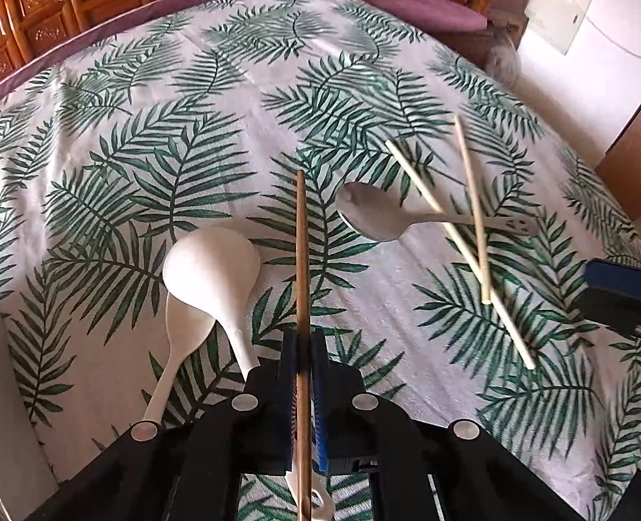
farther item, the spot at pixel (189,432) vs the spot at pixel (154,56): The spot at pixel (154,56)
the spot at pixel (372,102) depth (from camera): 269mm
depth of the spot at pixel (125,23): 597mm
